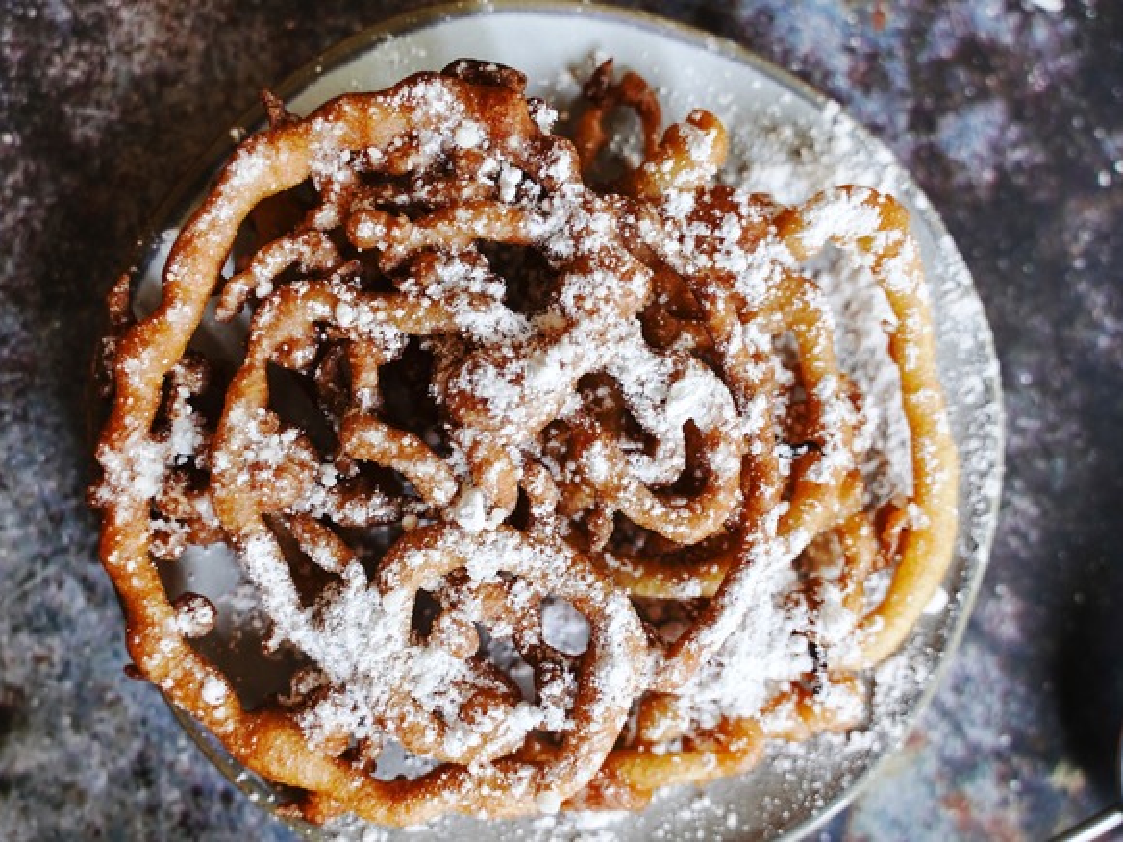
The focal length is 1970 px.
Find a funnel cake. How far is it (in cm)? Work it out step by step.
Position in the image: (516, 454)
Opposite edges: (116, 400), (954, 516)
Apparent span = √((954 - 116)² + (516 - 400)²) = 846 px
Actual span ≈ 18.0 cm
Depth = focal length × actual span / apparent span = 1970 × 18.0 / 846 = 41.9 cm
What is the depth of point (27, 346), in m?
0.487
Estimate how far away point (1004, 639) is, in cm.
52.3
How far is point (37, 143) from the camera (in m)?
0.489
